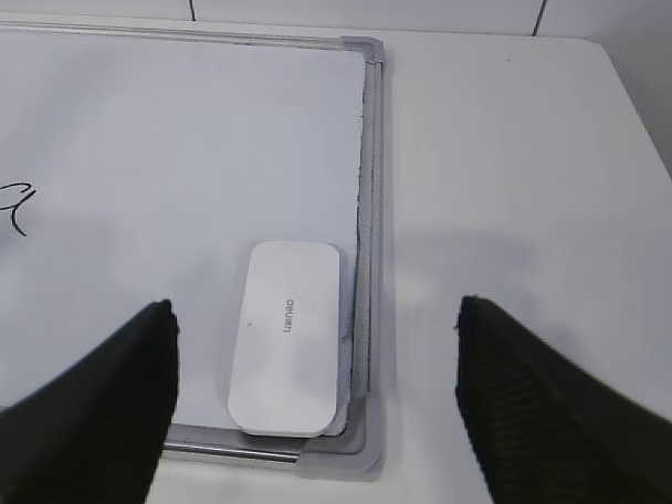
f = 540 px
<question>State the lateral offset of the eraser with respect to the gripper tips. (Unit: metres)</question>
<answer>0.015 meters to the left</answer>
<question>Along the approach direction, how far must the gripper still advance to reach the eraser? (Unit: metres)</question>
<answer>0.187 meters</answer>
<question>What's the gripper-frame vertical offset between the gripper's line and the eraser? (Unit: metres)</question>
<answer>0.140 meters down</answer>
